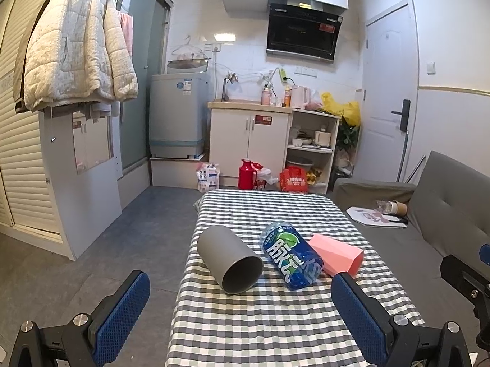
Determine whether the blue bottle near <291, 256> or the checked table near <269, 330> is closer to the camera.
The checked table
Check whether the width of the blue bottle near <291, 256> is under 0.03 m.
Nope
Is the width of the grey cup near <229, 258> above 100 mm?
Nope
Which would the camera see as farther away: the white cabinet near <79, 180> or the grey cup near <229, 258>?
The white cabinet
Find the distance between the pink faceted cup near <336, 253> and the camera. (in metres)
0.337 m
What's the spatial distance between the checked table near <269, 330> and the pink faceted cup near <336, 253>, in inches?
6.6 in
